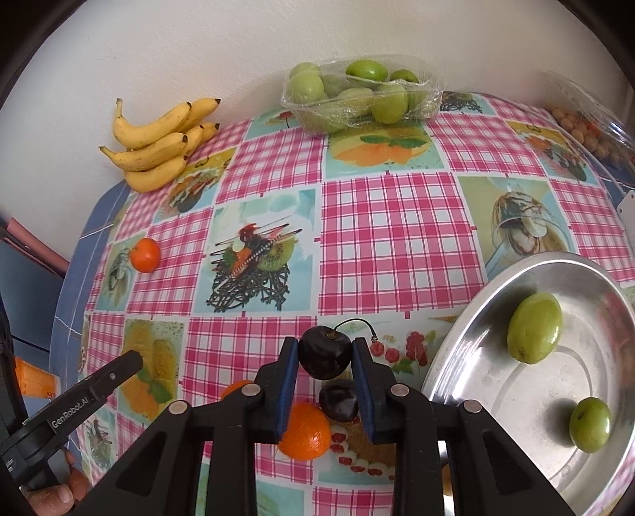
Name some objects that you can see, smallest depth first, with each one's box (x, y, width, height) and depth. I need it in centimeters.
orange citrus fruit: [278, 402, 53, 59], 11.2 cm
green oval fruit: [333, 88, 40, 30], 19.9 cm
green oval fruit: [371, 83, 38, 41], 20.1 cm
green oval fruit: [287, 72, 37, 32], 20.3 cm
green oval fruit: [322, 75, 28, 23], 21.4 cm
green oval fruit: [296, 102, 54, 32], 21.5 cm
orange citrus fruit: [130, 237, 30, 36], 21.6 cm
clear plastic nut container: [281, 55, 162, 80], 22.4 cm
yellow banana bunch: [99, 98, 121, 95], 26.3 cm

